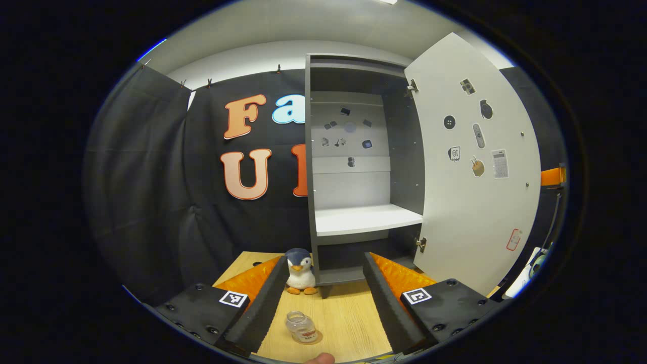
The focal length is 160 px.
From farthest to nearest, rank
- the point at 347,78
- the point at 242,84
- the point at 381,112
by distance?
the point at 242,84 > the point at 381,112 > the point at 347,78

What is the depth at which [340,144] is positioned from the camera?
2.337 feet

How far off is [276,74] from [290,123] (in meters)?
0.52

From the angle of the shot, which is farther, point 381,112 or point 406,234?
point 381,112

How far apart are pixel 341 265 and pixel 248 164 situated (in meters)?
0.75

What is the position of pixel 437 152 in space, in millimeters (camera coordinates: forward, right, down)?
(379, 316, -103)

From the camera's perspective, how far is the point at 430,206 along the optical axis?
0.42 m

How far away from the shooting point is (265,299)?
7.3 cm

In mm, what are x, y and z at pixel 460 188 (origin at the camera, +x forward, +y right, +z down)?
(297, 326, 10)

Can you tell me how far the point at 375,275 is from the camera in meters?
0.10

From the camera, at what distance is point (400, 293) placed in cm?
7.2

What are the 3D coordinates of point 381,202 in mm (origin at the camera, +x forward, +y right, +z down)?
(739, 261, 95)

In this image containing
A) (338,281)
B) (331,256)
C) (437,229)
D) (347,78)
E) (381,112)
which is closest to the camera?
(437,229)

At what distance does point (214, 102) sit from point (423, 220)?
1.43m

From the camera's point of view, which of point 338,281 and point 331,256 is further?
point 331,256

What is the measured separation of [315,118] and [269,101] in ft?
1.42

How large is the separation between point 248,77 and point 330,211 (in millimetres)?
1210

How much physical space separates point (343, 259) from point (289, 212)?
439 millimetres

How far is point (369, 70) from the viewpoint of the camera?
1.367ft

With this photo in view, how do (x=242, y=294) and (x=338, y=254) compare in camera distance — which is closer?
(x=242, y=294)

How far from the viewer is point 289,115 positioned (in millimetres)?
885

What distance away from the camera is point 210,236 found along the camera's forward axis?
825 mm

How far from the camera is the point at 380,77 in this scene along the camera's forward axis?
1.545ft
